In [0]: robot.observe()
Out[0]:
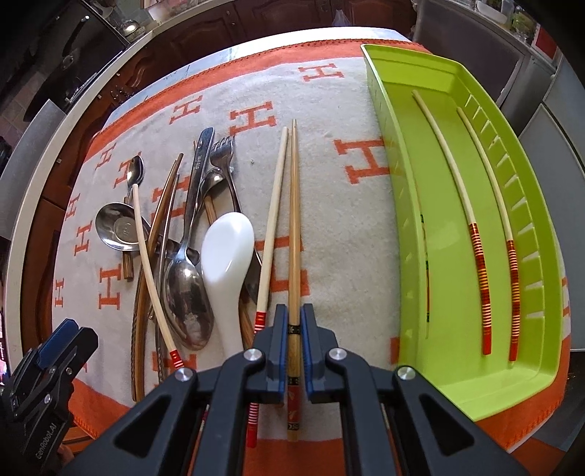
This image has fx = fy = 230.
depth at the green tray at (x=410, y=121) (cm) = 15
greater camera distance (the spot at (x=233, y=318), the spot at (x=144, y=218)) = spot at (x=144, y=218)
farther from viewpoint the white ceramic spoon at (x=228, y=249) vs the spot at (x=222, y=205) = spot at (x=222, y=205)
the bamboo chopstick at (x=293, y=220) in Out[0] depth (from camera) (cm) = 14
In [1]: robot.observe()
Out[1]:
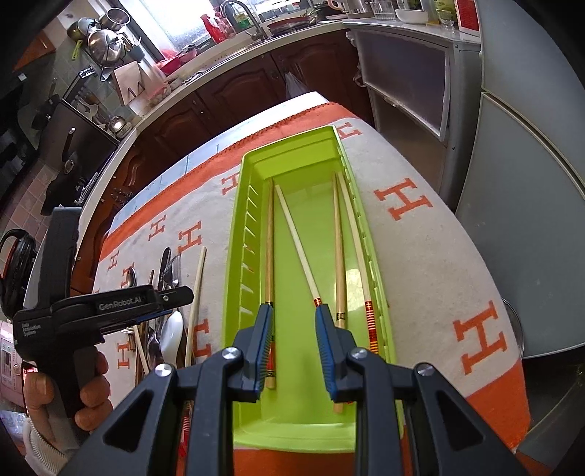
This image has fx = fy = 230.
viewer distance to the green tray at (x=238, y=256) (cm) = 19
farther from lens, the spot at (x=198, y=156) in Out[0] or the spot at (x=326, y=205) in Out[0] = spot at (x=198, y=156) in Out[0]
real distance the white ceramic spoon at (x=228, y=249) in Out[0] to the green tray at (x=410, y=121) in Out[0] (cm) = 18
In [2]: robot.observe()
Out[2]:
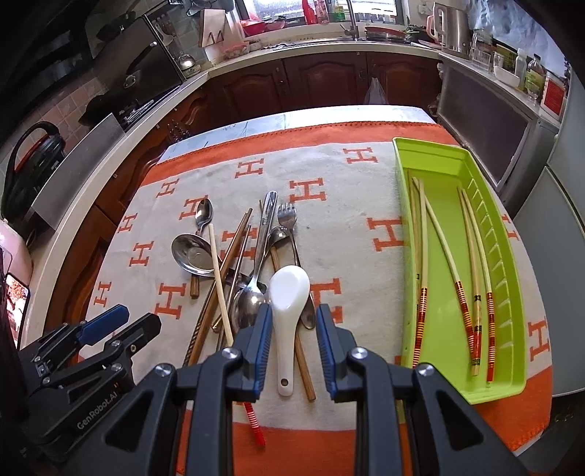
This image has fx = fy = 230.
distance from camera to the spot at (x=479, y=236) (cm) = 19
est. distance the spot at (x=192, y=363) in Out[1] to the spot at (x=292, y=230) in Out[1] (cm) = 18
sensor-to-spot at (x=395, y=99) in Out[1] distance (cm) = 62
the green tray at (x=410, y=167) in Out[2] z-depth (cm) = 27
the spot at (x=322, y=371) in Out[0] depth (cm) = 7
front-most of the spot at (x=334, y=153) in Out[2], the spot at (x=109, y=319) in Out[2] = spot at (x=109, y=319) in Out[2]
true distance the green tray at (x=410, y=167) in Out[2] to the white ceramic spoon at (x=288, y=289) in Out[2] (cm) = 24
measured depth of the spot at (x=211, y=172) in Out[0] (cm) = 17
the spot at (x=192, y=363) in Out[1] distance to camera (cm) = 20
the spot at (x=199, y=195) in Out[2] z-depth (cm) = 33
